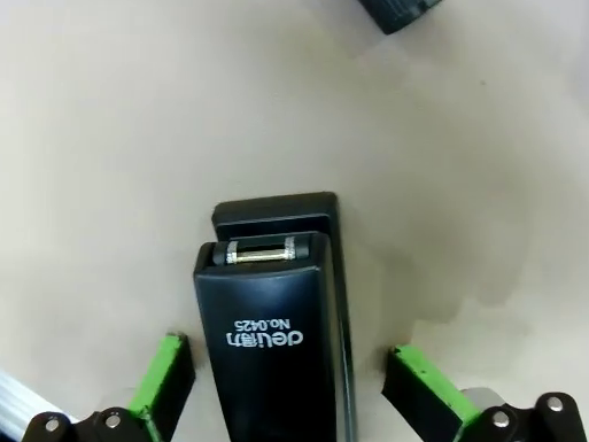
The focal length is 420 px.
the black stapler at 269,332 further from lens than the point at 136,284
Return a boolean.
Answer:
False
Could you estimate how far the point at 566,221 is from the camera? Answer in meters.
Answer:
0.102 meters
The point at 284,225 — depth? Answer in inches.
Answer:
4.0 inches
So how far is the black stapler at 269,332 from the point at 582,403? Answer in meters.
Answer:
0.150 meters
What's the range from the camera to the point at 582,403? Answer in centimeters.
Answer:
13.9 centimeters
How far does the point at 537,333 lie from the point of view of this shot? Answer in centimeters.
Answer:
12.2 centimeters
